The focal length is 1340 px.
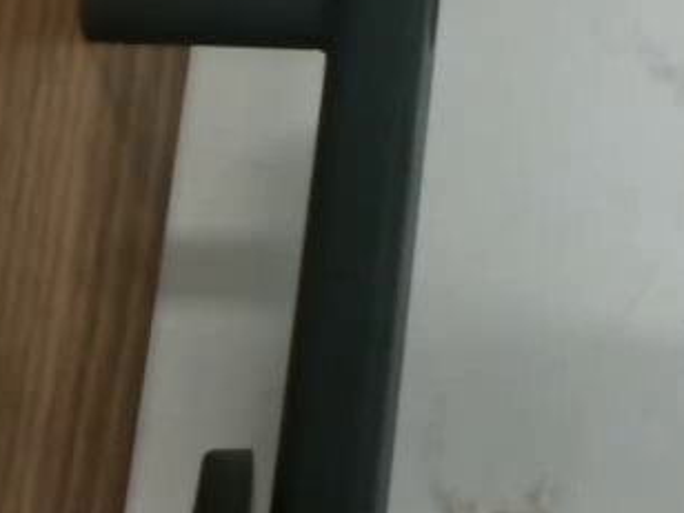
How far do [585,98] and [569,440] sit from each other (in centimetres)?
6.7

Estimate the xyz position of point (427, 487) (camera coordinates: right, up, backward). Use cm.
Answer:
(1.6, -4.3, -25.2)

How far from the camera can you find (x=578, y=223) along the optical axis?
258 mm

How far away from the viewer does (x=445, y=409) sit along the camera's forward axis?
0.255 m

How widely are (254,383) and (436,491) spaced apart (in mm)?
41

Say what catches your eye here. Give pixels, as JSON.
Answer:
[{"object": "handle", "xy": [367, 227]}]

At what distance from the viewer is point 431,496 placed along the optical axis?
0.251 meters

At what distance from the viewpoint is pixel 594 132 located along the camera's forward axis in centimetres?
26.2

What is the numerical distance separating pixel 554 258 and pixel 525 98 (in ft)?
0.109

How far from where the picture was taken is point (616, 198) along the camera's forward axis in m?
0.258

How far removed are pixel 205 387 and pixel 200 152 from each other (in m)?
0.049

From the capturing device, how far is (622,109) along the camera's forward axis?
262mm

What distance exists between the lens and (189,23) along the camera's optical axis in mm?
202

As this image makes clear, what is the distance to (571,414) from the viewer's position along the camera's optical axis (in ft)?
0.820

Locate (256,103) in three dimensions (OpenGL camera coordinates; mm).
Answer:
(-18, 32, -277)
